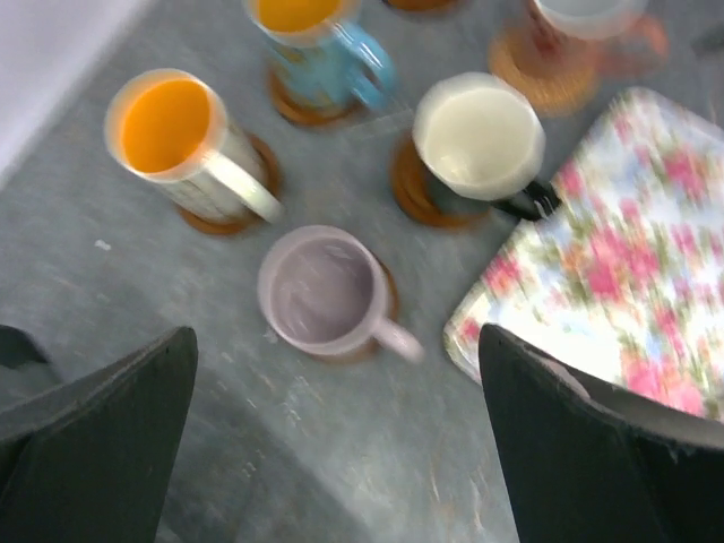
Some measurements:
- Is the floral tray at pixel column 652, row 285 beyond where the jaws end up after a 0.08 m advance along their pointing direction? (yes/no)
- Yes.
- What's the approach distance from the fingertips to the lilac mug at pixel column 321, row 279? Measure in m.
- 0.165 m or so.
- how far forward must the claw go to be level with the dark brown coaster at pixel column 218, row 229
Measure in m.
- 0.255 m forward.
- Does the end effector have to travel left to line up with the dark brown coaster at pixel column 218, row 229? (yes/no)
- Yes.
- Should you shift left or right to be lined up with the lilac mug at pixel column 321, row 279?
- From what I can see, left.
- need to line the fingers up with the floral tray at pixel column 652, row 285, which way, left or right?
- For the floral tray at pixel column 652, row 285, it's right.
